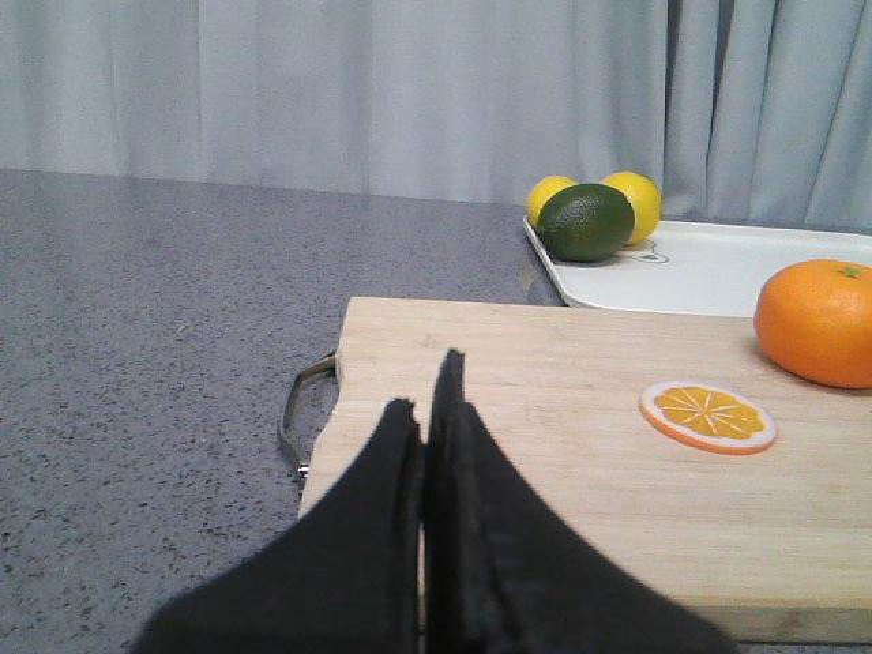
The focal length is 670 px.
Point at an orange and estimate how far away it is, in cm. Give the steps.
Position in the image: (812, 316)
Edge pixels: (812, 260), (812, 379)
Size in the image = 379 - 260 = 119 px
Actual size: about 6.3 cm
Depth = focal length * actual size / size in the image = 670 * 6.3 / 119 = 35.5 cm
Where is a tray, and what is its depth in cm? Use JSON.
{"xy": [703, 269], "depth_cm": 57.4}
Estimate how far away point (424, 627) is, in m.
0.092
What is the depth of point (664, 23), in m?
0.700
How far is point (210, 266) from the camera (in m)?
0.495
